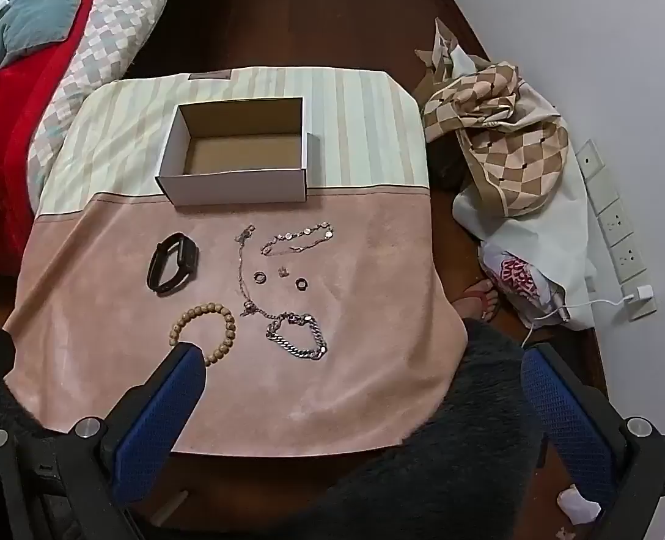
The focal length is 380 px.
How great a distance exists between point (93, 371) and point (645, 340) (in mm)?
1006

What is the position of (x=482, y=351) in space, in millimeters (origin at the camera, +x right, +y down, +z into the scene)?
(188, 107, 446)

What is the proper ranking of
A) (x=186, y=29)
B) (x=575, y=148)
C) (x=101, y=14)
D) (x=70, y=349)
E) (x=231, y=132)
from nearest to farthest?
(x=70, y=349), (x=231, y=132), (x=101, y=14), (x=575, y=148), (x=186, y=29)

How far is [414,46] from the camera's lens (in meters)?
1.277

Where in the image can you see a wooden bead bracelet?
[203,330]

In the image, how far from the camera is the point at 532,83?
3.050 ft

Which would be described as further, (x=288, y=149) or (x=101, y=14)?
(x=101, y=14)

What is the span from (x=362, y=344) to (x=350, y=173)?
0.748ft

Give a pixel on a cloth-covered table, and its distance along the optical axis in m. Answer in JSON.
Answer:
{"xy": [366, 311], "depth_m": 0.430}

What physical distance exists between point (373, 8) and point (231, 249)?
4.883 ft

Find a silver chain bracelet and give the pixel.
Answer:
[298,336]

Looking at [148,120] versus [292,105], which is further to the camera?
[148,120]

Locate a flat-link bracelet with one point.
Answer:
[299, 239]

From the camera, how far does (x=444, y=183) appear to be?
0.972 meters

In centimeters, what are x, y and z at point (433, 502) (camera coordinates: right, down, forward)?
(8.8, 21.9, 29.4)

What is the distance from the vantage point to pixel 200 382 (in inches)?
4.22

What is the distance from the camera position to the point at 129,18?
0.637m

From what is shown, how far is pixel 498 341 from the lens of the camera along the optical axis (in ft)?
1.531

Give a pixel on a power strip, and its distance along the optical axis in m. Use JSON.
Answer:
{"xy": [619, 239], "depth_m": 0.680}

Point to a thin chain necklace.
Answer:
(244, 235)

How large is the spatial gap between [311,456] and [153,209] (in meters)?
0.367

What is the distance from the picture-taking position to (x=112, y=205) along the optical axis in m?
0.455

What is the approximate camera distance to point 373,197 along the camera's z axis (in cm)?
48.5
